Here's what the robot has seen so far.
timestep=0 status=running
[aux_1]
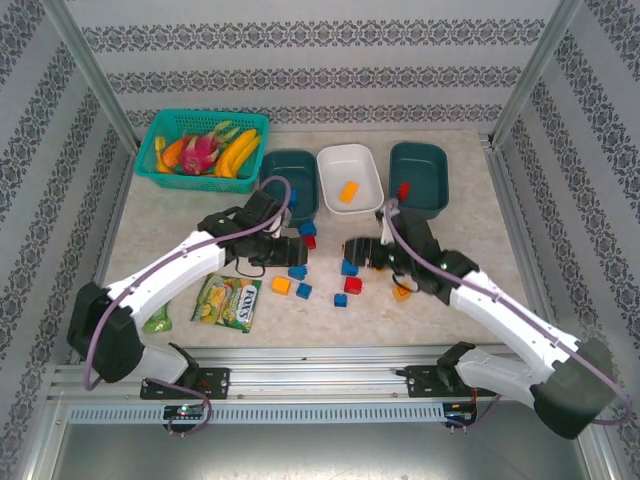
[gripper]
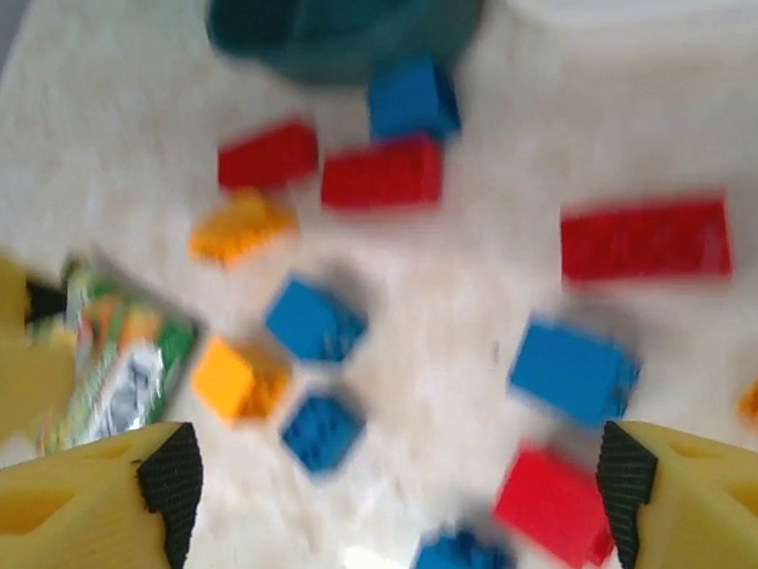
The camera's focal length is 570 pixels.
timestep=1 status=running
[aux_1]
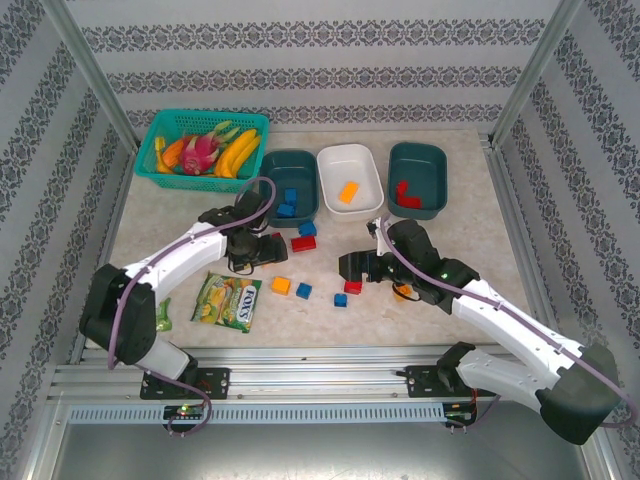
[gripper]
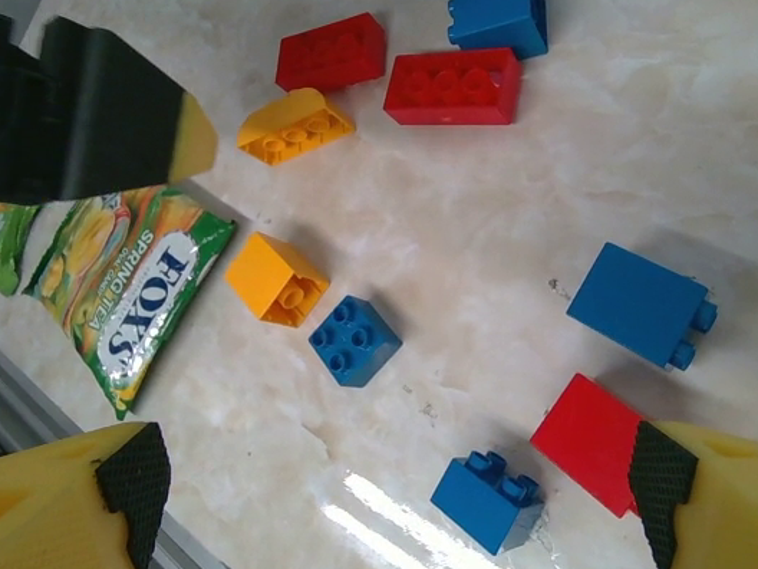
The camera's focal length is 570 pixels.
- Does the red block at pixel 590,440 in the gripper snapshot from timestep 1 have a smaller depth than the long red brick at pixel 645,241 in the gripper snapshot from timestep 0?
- yes
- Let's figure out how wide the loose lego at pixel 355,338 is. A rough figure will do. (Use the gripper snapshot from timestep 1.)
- roughly 4 centimeters
